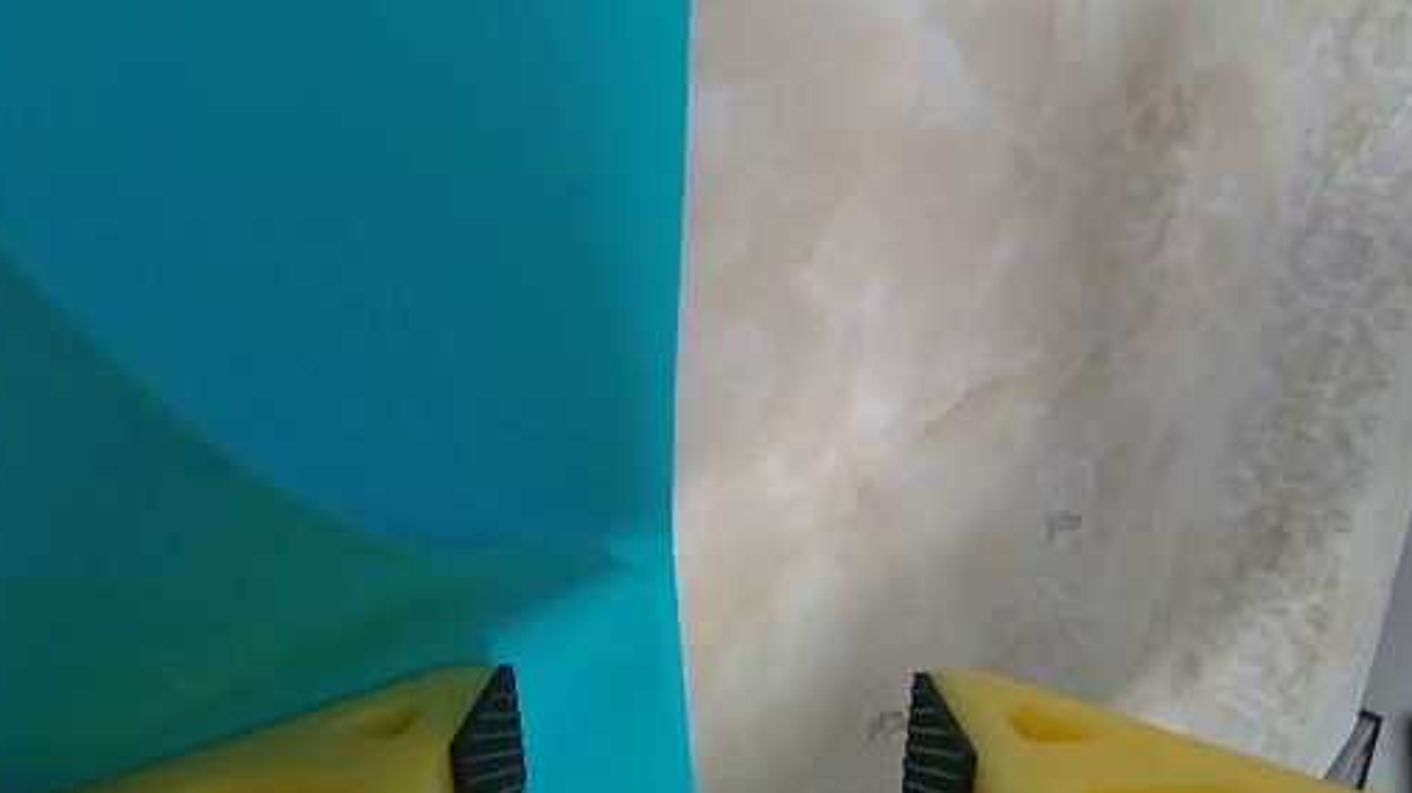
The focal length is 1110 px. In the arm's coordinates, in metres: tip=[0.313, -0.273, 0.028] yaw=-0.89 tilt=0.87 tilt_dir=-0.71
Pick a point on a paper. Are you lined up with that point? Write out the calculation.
Paper: at (253, 208)
Spot straight below the gripper: (597, 654)
Gap right in the picture ≈ -0.027 m
Gap up in the picture ≈ 0.046 m
Picture right, in the arm's axes = (cos(yaw), sin(yaw)) = (cos(-0.89), sin(-0.89)) = (0.629, -0.777)
Picture up, in the arm's axes = (-sin(yaw), cos(yaw)) = (0.777, 0.629)
Move = gap right × picture right + gap up × picture up = -0.027 × (0.629, -0.777) + 0.046 × (0.777, 0.629) = (0.019, 0.050) m
Goal = tip + move = (0.313, -0.273) + (0.019, 0.050) = (0.332, -0.223) m
Length of the move = √(0.019² + 0.050²) = 0.053 m
Lined up (within 0.02 m)? 0.053 ≥ 0.02, so no
